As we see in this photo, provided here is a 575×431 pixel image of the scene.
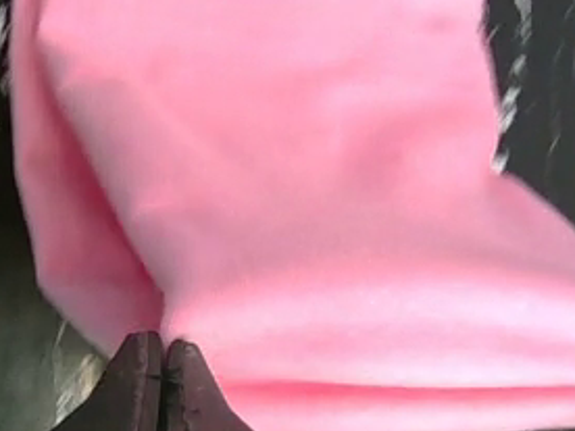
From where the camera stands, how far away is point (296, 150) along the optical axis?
0.307m

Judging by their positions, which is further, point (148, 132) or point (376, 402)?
point (148, 132)

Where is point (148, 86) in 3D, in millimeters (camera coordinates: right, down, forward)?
(-48, -44, 276)

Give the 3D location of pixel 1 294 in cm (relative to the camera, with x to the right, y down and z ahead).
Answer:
(-9.3, 2.6, 25.5)

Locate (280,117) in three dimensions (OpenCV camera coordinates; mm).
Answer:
(-4, -36, 309)

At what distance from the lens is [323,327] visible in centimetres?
21.4

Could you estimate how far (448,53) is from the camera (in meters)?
0.387

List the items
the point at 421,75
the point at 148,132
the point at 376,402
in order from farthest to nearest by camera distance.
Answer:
the point at 421,75
the point at 148,132
the point at 376,402

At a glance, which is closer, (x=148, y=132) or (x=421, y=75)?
(x=148, y=132)

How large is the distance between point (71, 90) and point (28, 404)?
0.345ft

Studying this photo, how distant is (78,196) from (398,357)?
11.1 cm

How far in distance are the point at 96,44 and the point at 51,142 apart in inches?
1.47

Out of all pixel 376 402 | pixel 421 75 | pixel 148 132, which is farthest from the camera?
pixel 421 75

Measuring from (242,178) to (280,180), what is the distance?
17mm

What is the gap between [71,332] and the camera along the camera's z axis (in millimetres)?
273

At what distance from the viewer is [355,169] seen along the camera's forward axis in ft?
1.042

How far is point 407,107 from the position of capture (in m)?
0.352

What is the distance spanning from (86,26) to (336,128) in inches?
4.20

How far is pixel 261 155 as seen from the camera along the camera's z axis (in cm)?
29.6

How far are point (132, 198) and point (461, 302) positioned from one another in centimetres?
10.1

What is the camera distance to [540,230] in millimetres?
316

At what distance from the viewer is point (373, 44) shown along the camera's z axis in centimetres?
35.5
